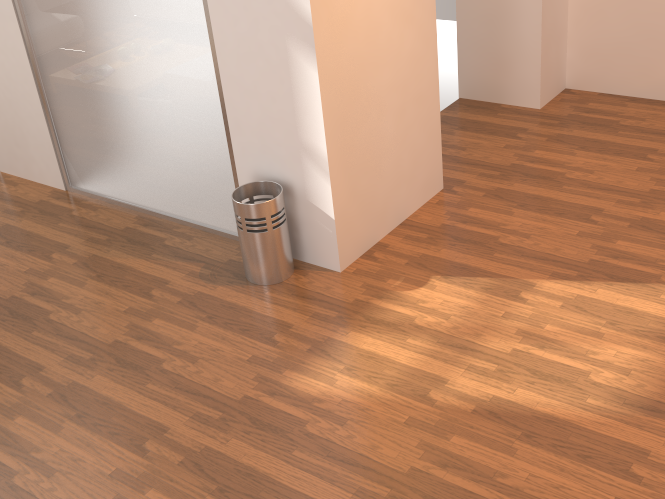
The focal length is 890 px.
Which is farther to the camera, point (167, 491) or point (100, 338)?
point (100, 338)

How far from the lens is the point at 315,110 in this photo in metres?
3.97

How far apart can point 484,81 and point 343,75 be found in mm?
2257

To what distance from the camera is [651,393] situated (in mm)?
3398

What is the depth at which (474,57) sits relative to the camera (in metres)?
5.99

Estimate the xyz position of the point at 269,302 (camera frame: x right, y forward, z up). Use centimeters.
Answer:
(-30, 420, -25)

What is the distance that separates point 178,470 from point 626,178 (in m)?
2.98

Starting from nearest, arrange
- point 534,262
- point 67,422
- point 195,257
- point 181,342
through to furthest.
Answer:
point 67,422
point 181,342
point 534,262
point 195,257

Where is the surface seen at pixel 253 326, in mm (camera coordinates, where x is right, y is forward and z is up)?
(-362, 4043, -352)

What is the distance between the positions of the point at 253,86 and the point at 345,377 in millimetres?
1437

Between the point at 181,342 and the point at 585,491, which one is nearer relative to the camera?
the point at 585,491

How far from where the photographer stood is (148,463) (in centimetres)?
333

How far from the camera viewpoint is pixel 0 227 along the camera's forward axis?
5.20 meters

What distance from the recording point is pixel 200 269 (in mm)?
4538

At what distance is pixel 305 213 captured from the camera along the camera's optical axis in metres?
4.33

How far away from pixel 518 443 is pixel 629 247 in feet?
4.88

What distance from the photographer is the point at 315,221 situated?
4309 millimetres

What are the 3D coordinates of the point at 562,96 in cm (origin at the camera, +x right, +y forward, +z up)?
(154, 602, 102)

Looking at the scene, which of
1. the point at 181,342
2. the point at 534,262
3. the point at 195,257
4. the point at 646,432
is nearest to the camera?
the point at 646,432

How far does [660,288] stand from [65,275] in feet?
9.61

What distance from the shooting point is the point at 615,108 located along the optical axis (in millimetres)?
5759

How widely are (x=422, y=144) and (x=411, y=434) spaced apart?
189 cm

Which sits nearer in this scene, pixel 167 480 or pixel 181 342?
pixel 167 480
